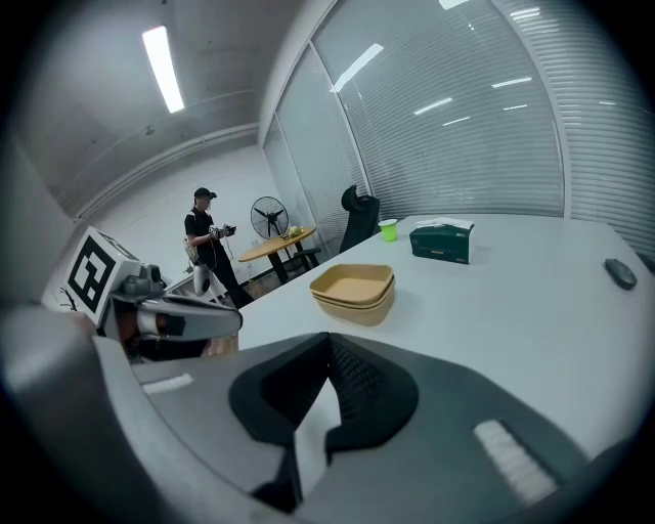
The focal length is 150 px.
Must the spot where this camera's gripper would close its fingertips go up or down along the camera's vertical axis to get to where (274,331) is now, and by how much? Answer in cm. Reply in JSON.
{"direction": "down", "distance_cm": 11.0}

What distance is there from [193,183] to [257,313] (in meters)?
3.241

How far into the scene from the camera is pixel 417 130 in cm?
58.1

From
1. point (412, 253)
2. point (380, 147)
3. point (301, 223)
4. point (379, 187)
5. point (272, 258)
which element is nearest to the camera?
point (412, 253)

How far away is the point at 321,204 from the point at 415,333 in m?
1.673

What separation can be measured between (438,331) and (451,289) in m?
0.108

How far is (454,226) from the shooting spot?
11.93 inches

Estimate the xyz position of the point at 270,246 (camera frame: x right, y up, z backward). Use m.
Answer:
(-0.624, 0.146, -1.591)

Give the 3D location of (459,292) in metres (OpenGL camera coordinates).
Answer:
(0.244, -0.061, -0.237)

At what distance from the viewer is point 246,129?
206.2cm

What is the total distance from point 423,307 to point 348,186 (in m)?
1.184

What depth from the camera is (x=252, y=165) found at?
254.8 cm

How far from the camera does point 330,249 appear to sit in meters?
2.033

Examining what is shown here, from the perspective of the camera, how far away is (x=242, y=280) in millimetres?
2842

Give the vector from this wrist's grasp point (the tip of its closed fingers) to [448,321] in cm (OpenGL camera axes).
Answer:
(19.4, -4.4, -9.0)

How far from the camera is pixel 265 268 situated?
3030 millimetres

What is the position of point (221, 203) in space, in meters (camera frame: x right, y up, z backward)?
(-1.992, 1.052, -2.438)

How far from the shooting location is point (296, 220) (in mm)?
2657

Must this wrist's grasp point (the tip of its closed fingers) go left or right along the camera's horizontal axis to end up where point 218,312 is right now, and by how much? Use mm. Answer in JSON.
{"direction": "left", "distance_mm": 96}

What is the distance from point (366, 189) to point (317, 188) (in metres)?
0.729

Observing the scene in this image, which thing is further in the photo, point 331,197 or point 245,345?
point 331,197

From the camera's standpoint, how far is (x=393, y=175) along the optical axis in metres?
0.839

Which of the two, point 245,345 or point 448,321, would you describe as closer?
point 448,321

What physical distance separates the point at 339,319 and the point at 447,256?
0.301 metres

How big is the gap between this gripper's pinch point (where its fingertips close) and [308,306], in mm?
279

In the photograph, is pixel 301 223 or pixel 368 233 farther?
pixel 301 223

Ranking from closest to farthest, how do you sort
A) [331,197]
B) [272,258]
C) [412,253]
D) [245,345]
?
1. [245,345]
2. [412,253]
3. [331,197]
4. [272,258]
